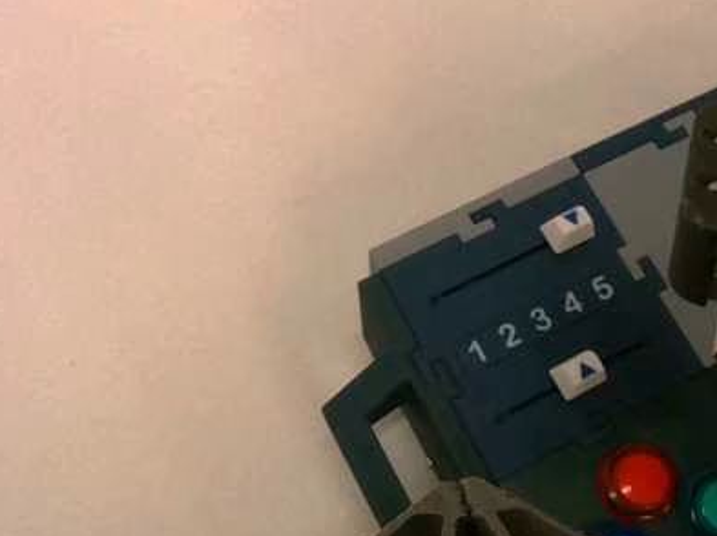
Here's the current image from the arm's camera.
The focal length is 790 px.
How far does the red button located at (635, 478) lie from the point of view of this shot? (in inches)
About 12.3 in
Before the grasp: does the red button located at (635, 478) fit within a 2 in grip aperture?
Yes
